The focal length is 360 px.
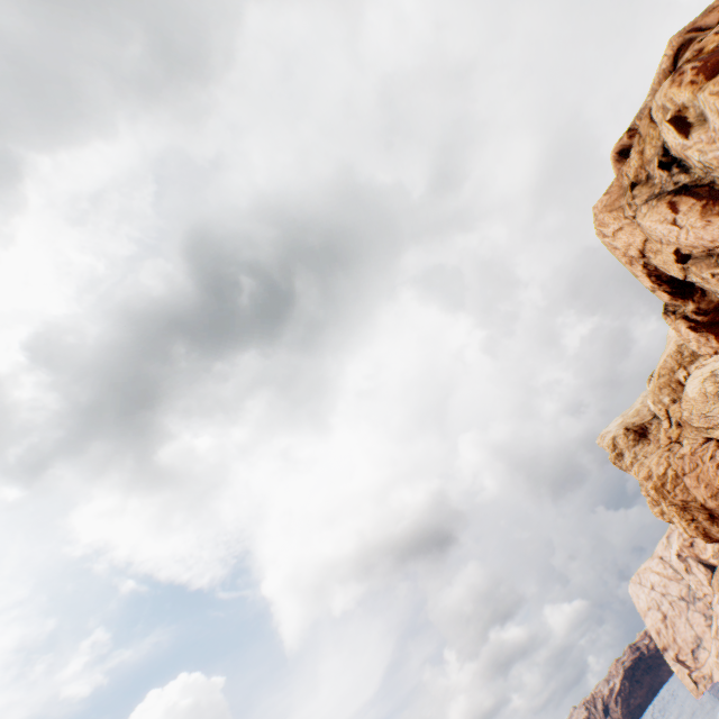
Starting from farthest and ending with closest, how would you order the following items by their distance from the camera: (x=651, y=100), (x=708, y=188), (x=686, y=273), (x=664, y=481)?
(x=664, y=481) > (x=651, y=100) > (x=686, y=273) > (x=708, y=188)

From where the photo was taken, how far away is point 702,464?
4978 centimetres

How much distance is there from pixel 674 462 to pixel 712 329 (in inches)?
1917

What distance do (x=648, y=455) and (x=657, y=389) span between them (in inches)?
453

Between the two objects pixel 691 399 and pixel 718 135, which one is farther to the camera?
pixel 691 399

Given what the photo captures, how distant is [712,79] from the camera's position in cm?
1331

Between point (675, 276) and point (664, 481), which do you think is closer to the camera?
point (675, 276)

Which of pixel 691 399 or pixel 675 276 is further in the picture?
pixel 691 399

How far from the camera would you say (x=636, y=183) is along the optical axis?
59.0 ft

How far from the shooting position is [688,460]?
51.8 meters

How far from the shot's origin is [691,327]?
742 inches

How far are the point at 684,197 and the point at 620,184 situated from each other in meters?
6.61

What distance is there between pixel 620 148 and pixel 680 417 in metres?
55.2

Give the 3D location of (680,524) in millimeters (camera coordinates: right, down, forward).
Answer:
(49851, 25580, 55875)

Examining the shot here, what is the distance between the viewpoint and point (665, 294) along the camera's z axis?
63.4 ft

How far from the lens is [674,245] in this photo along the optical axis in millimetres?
14602

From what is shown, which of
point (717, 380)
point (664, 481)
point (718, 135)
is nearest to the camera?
point (718, 135)

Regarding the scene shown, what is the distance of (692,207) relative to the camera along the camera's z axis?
44.5 ft

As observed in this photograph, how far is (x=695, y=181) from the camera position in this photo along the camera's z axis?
14.2 metres

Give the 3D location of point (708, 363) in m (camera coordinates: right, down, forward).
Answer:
(52.40, 0.59, 54.00)

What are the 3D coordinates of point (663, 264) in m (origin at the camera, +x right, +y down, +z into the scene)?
(14.74, -4.60, 17.44)

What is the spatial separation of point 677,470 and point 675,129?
190 feet

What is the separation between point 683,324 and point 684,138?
31.8ft
